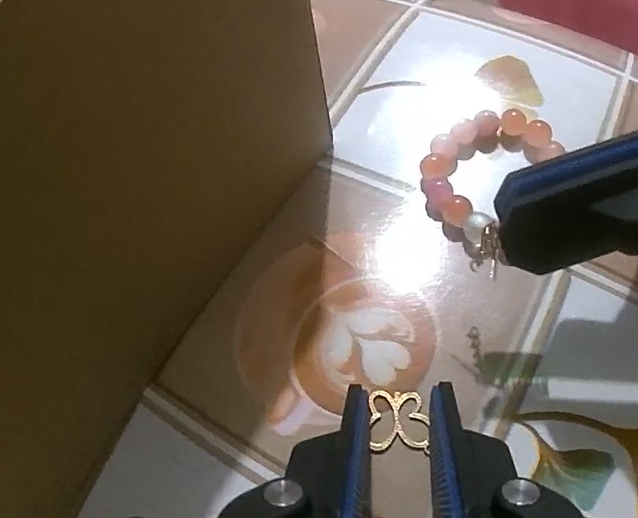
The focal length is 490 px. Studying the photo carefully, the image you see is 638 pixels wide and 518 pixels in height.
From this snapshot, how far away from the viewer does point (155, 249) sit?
0.118 m

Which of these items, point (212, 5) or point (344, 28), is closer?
point (212, 5)

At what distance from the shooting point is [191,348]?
0.144 metres

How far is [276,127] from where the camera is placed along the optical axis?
0.138 m

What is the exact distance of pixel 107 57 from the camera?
0.078 metres

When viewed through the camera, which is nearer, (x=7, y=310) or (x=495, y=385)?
(x=7, y=310)

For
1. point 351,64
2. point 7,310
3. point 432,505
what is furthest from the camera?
point 351,64

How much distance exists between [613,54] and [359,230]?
0.462ft

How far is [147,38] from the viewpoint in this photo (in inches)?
3.29

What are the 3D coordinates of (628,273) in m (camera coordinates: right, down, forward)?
(0.096, 0.004, 0.129)

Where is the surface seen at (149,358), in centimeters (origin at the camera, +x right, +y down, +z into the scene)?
(-5.1, 2.8, 13.4)

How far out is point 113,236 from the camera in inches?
4.02

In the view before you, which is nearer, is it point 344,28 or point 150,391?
point 150,391

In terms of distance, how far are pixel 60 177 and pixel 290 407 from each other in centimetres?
8.5

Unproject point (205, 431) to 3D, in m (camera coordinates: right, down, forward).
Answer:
(-0.034, 0.049, 0.130)

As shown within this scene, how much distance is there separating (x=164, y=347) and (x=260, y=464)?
0.148 ft

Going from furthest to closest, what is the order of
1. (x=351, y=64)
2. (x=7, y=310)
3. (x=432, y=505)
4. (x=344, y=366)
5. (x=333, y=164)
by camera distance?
(x=351, y=64) > (x=333, y=164) > (x=344, y=366) > (x=432, y=505) > (x=7, y=310)

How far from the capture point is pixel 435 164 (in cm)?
15.4

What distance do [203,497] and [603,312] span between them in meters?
0.128

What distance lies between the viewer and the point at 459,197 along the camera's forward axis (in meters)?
0.146

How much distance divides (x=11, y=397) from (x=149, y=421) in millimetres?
51

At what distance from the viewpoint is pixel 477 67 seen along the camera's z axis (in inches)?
6.91

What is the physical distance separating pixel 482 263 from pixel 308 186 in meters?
0.065
